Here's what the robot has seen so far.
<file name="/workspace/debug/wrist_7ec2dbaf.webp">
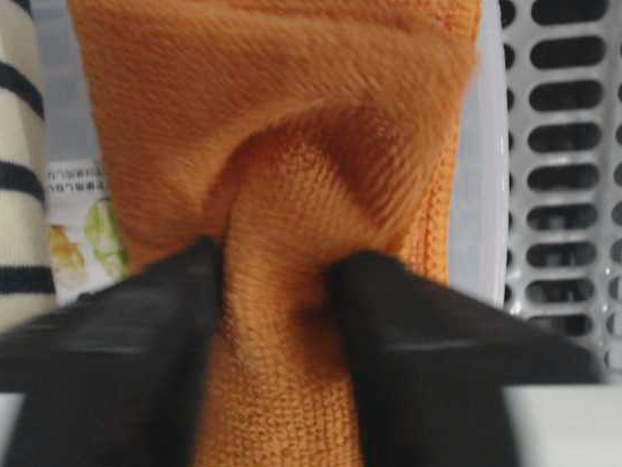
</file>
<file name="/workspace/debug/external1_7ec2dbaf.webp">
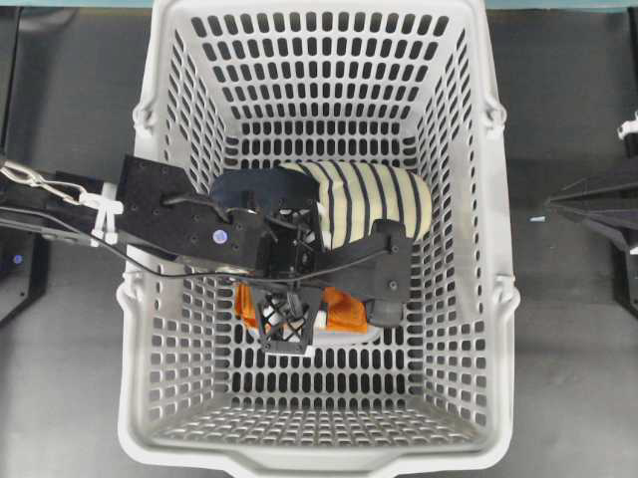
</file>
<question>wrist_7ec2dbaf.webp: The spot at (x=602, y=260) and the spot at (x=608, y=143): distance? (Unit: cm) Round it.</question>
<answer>4 centimetres.</answer>
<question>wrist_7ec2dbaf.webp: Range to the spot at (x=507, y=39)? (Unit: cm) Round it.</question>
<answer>24 centimetres.</answer>
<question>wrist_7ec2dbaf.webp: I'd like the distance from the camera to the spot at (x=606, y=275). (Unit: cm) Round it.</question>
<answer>27 centimetres.</answer>
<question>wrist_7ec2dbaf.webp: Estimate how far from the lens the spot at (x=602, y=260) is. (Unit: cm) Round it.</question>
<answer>27 centimetres.</answer>
